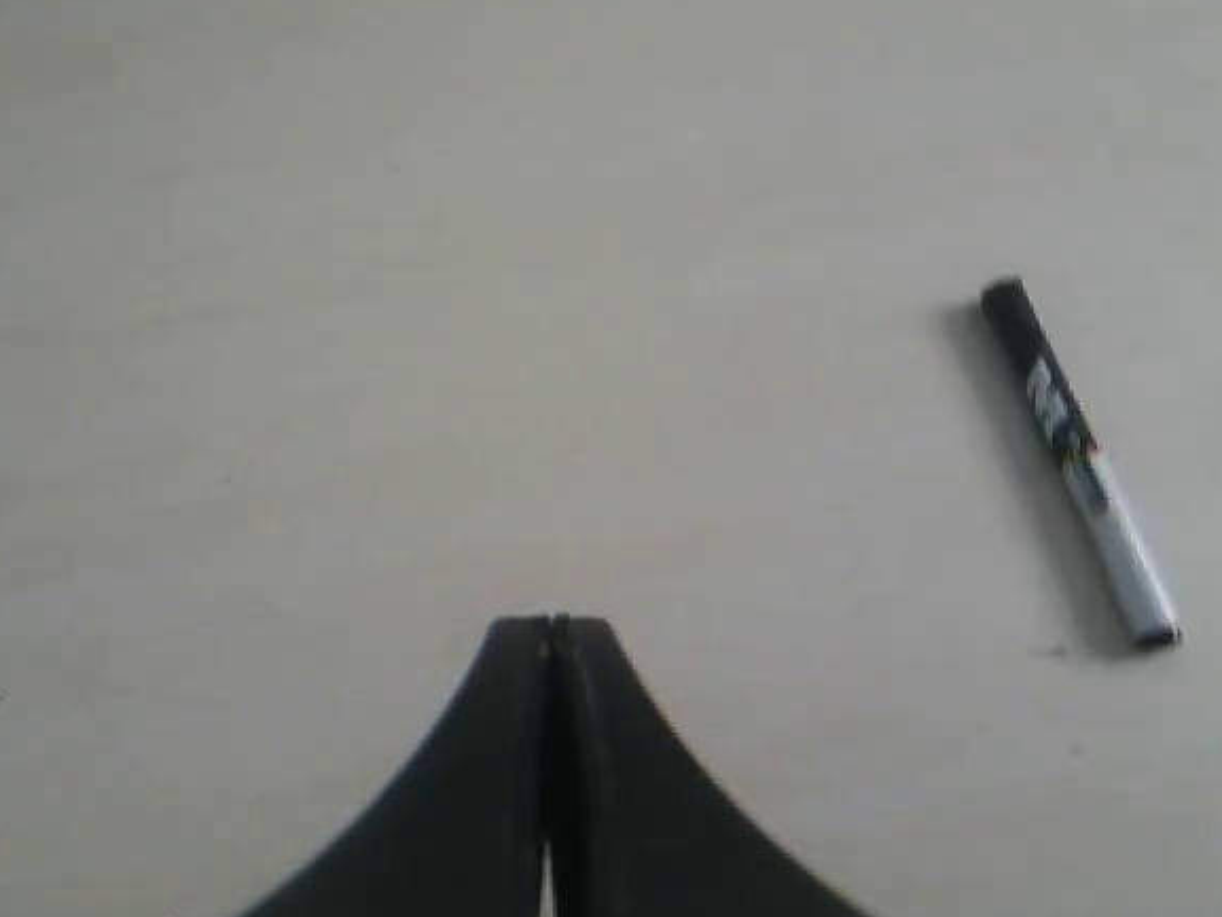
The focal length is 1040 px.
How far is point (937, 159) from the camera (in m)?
0.455
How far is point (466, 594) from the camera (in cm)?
38.4
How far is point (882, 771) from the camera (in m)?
0.358
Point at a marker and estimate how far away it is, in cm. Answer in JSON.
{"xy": [1134, 577], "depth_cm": 37.4}
